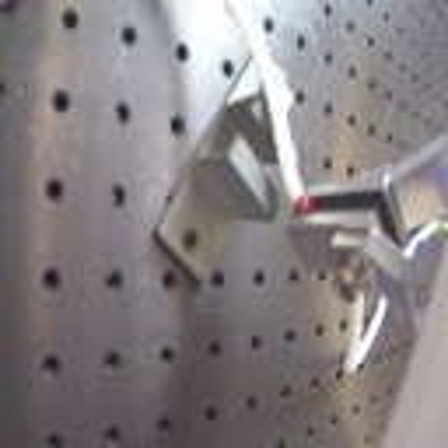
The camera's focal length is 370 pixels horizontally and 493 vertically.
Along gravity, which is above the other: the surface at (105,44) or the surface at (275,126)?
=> surface at (275,126)
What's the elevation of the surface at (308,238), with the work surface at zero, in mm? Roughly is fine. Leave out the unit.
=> 49
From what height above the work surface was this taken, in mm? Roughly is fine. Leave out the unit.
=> 134
